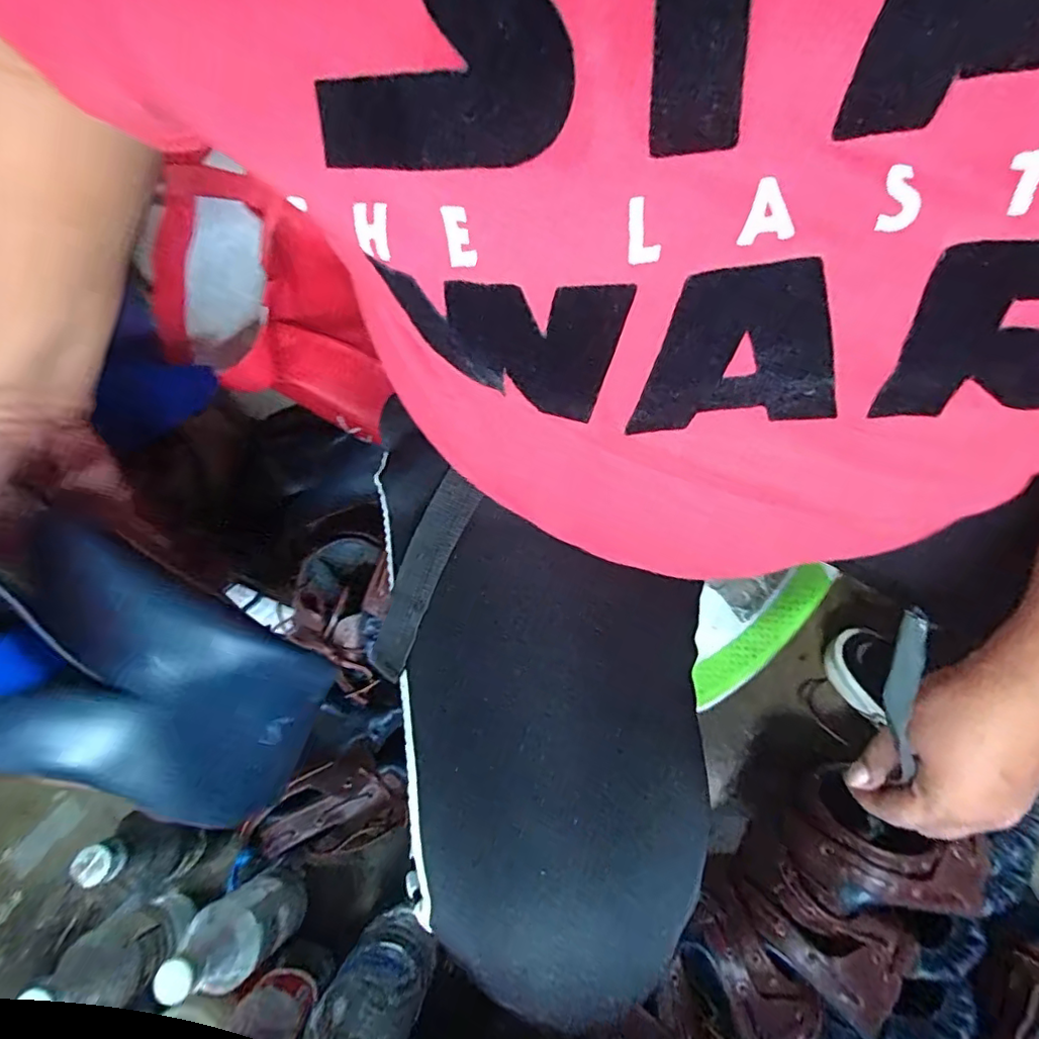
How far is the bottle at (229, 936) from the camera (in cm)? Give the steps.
Opposite edges: (161, 1005), (297, 872)
Actual size ~ 17.1 cm
Apparent size = sqrt((297 - 161)**2 + (1005 - 872)**2) = 190 px
Focal length ~ 580 px
Depth = focal length * actual size / apparent size = 580 * 17.1 / 190 = 52.2 cm
